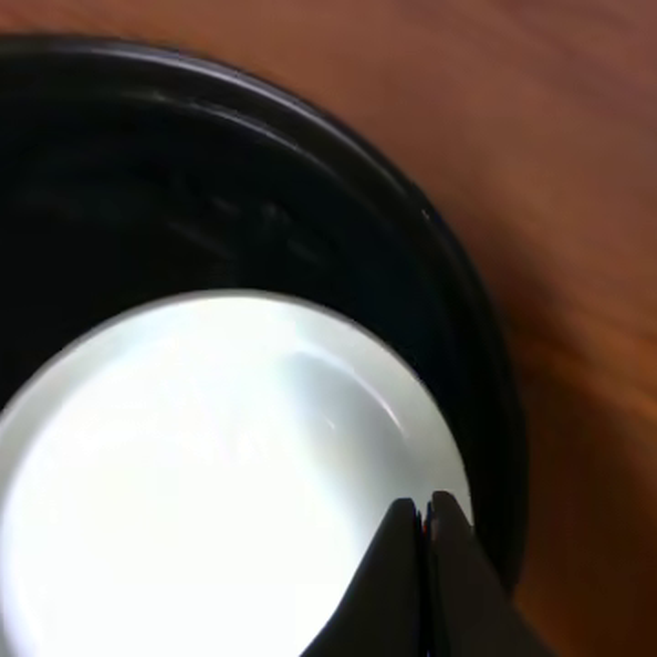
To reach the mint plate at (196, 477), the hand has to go left.
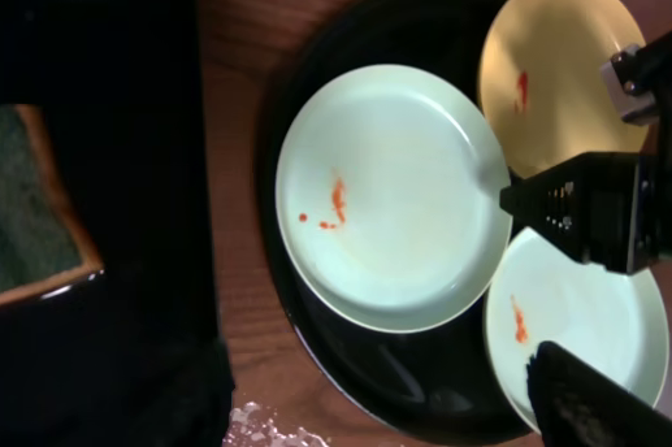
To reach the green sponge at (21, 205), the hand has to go left.
